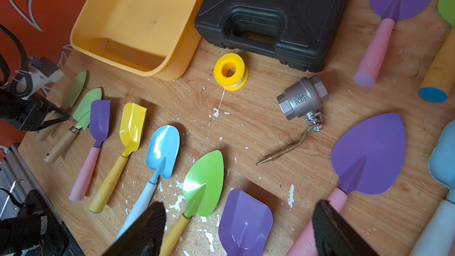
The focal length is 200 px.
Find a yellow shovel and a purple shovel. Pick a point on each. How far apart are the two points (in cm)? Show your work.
Yellow shovel: pixel (133, 112), depth ≈ 41.1 cm
Purple shovel: pixel (246, 221), depth ≈ 28.3 cm
Difference in the image plane ≈ 27.1 cm
Depth difference = 41.1 − 28.3 = 12.8 cm
Straight-line distance = √(difference in the image plane² + depth difference²) = √(27.1² + 12.8²) = 30.0 cm
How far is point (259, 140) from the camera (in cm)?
31.8
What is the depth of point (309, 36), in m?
0.263
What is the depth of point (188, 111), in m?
0.385
